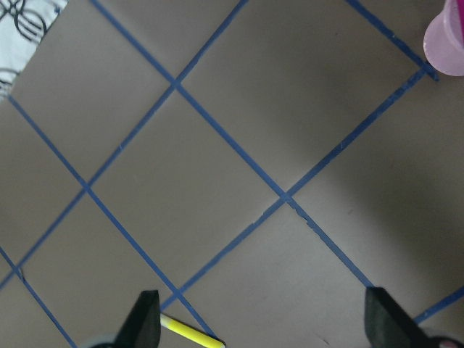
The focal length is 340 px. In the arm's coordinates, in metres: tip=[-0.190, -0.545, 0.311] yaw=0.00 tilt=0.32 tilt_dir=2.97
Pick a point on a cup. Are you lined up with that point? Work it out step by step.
Cup: pixel (448, 42)
Where the gripper would land: (318, 201)
Gap right in the picture ≈ 0.143 m
Gap up in the picture ≈ 0.183 m
Picture right, in the arm's axes = (cos(yaw), sin(yaw)) = (cos(0.00), sin(0.00)) = (1.000, 0.000)
Picture up, in the arm's axes = (-sin(yaw), cos(yaw)) = (0.000, 1.000)
Move = gap right × picture right + gap up × picture up = 0.143 × (1.000, 0.000) + 0.183 × (0.000, 1.000) = (0.143, 0.183) m
Target = tip + move = (-0.190, -0.545) + (0.143, 0.183) = (-0.047, -0.362) m
Distance to move = √(0.143² + 0.183²) = 0.232 m
Lined up (within 0.02 m)? 0.232 ≥ 0.02, so no
